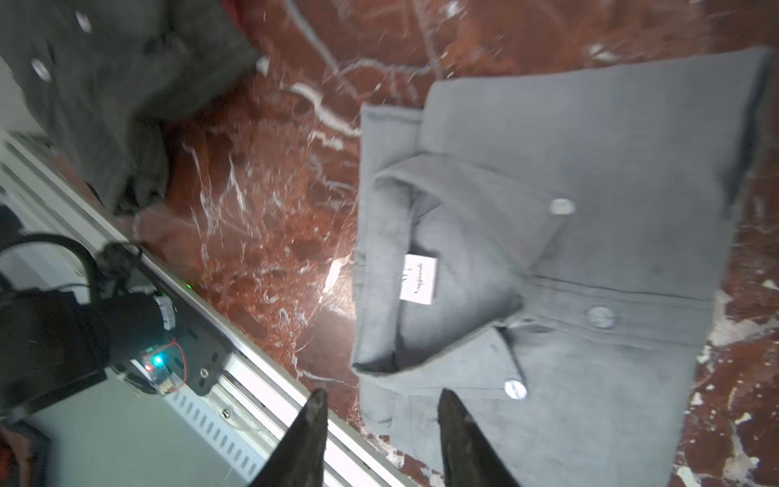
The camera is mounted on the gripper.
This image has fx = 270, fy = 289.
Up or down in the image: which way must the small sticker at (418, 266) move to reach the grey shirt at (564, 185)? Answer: Up
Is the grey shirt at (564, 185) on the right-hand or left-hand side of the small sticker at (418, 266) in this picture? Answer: Right
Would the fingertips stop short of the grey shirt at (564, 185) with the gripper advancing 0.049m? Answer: Yes
